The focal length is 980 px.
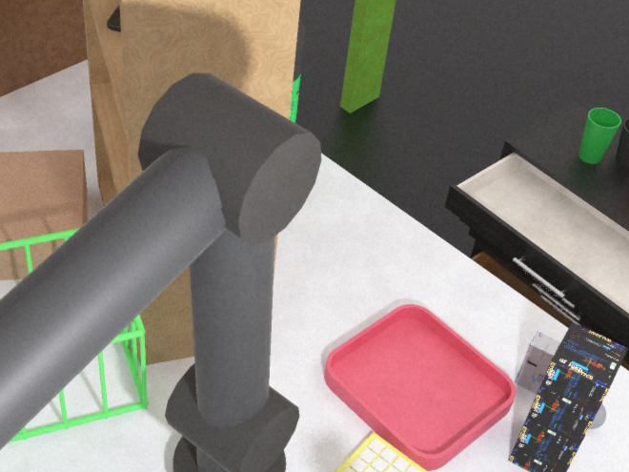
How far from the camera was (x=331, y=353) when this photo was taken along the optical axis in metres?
1.323

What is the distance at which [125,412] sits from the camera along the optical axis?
1.250m

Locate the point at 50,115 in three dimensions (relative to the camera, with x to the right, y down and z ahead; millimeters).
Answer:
(-453, -206, 1666)

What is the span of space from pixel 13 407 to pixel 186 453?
0.526 m

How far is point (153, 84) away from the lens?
996 millimetres

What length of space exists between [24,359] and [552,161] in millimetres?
1760

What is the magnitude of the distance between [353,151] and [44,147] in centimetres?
140.0

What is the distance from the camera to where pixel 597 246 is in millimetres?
2185

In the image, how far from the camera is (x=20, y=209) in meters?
1.384

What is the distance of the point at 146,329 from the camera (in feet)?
4.140

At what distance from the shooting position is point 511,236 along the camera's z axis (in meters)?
2.108

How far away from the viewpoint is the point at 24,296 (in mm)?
704

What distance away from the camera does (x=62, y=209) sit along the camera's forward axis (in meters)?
1.392

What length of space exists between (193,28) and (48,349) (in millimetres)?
400

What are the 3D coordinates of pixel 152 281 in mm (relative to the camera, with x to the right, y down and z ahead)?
(-123, 35, 745)

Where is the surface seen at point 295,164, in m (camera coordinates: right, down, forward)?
(-0.015, -0.058, 0.798)

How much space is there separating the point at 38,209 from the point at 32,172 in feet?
0.268

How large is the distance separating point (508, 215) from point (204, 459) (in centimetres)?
127.0
